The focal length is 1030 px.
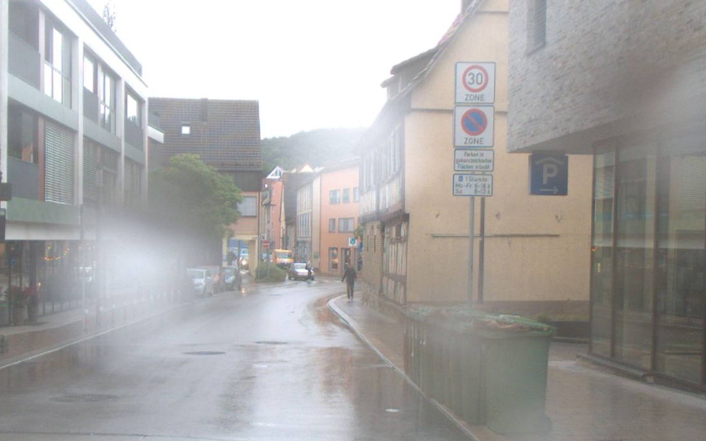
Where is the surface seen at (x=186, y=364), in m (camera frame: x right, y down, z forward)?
(-2.83, 2.33, 17.29)

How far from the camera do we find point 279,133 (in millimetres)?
15212

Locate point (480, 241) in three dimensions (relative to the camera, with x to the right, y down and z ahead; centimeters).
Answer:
(371, 59, 3054)

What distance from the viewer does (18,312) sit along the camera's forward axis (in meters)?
29.7

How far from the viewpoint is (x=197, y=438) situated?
368 inches

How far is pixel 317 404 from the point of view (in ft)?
41.4

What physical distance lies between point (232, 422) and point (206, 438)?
1.09m

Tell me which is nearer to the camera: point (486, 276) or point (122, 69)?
point (486, 276)

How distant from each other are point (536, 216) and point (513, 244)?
1.04 meters

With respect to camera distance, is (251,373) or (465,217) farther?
(465,217)

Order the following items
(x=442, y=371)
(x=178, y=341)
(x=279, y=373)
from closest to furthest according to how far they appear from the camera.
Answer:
(x=442, y=371) → (x=279, y=373) → (x=178, y=341)

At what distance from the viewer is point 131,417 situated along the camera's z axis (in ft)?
35.7

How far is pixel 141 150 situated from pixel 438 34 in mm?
33785

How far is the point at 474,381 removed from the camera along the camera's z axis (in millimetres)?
11060

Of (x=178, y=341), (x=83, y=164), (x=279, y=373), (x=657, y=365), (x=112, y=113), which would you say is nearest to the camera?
(x=657, y=365)

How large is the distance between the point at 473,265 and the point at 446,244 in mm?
972

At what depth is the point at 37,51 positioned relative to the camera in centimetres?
2809

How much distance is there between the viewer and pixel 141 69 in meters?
47.7

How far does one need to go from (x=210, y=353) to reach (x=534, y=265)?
13904 mm

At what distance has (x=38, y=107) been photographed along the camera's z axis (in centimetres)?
2741

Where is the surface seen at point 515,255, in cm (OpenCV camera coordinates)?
(474, 99, 3067)

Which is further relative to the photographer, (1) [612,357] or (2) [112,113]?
(2) [112,113]

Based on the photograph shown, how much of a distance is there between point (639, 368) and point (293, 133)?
6075mm
